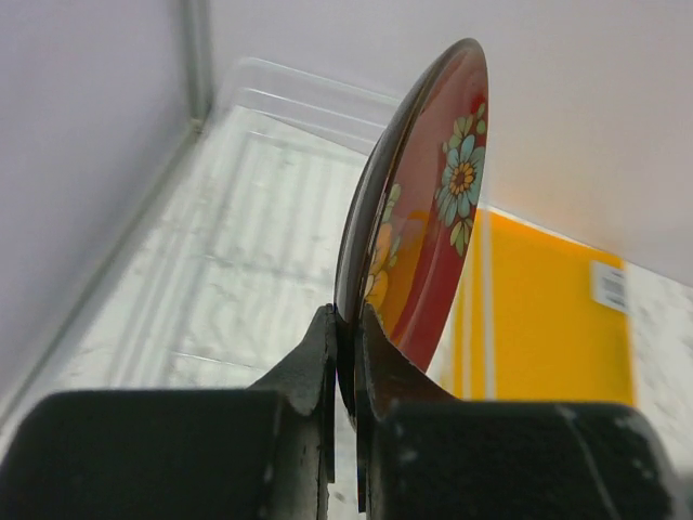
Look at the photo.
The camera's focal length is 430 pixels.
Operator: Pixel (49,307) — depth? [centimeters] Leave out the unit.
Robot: 43.3
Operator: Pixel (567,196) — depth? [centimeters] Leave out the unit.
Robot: 56.7
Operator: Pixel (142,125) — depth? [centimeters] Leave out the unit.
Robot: 47.7
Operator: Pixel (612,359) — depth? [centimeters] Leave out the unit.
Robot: 53.0
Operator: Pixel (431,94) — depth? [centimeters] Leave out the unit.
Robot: 13.2
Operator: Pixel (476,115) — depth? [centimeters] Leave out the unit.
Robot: 18.8
